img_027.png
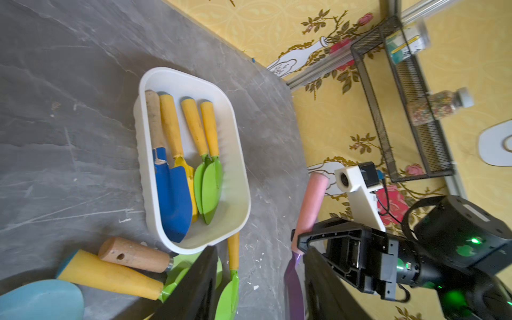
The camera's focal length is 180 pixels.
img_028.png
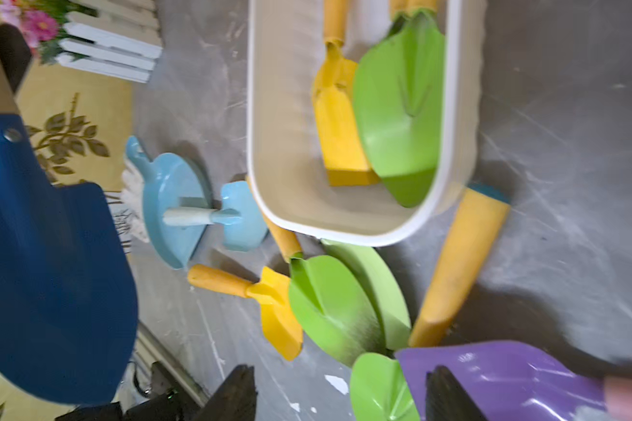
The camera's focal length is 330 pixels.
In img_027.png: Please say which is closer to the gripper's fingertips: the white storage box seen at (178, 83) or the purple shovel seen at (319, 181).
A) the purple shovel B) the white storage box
A) the purple shovel
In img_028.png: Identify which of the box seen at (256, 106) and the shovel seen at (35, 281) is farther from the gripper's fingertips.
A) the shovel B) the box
B) the box
